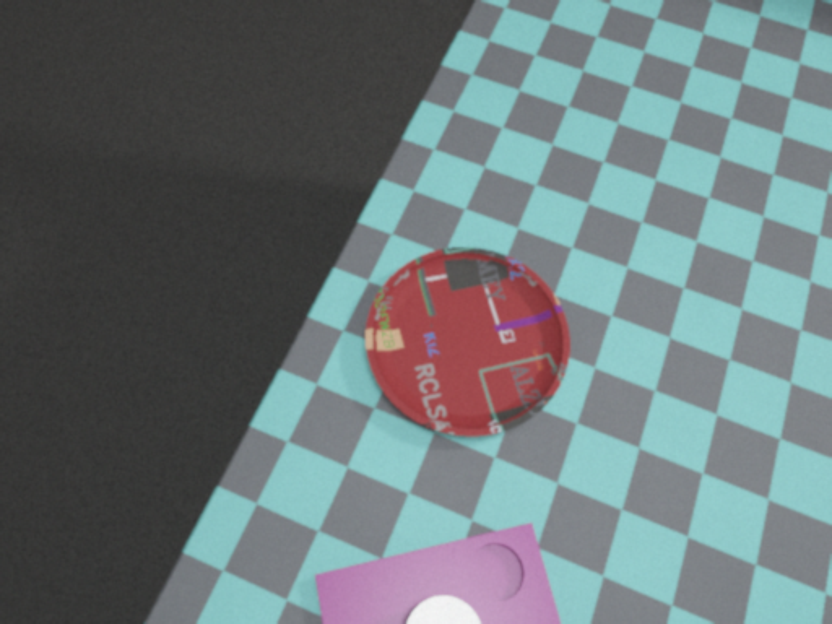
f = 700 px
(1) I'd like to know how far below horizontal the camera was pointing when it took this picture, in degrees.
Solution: roughly 65 deg
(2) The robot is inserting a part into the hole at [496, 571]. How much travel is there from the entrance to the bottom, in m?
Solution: roughly 0.008 m
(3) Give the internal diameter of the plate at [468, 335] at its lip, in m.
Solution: roughly 0.136 m
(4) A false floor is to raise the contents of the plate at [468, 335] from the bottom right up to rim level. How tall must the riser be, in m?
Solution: roughly 0.011 m
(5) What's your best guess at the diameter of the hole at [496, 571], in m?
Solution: roughly 0.034 m
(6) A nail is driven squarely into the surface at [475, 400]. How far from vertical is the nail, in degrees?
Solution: roughly 0 deg
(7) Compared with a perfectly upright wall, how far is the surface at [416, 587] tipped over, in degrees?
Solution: roughly 90 deg
